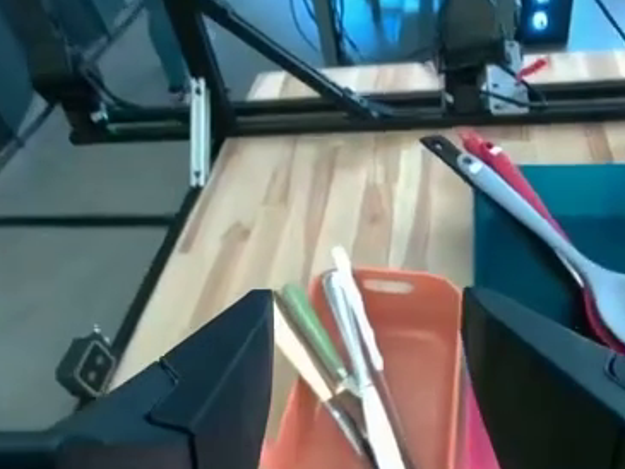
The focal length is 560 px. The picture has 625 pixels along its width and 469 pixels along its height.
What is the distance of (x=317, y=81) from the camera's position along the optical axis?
2.527 ft

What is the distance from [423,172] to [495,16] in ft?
0.688

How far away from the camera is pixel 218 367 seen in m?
0.073

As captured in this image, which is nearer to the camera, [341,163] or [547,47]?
[341,163]

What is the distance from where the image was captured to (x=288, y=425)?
1.536ft

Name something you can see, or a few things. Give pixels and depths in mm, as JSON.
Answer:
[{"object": "knife handles", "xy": [339, 305], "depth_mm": 511}]

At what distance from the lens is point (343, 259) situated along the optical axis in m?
0.523

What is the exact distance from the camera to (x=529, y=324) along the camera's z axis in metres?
0.088

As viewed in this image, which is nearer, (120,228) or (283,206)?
(283,206)

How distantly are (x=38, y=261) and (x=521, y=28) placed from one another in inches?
86.39

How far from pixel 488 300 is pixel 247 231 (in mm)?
625

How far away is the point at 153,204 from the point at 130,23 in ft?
6.178

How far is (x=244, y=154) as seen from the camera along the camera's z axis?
83.7 centimetres

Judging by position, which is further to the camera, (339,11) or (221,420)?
(339,11)

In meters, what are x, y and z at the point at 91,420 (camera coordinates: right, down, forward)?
(-0.024, 0.020, 0.060)

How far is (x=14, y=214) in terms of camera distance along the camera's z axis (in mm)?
2304

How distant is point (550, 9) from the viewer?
7.623 ft

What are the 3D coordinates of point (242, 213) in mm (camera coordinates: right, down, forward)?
(-92, -29, 741)
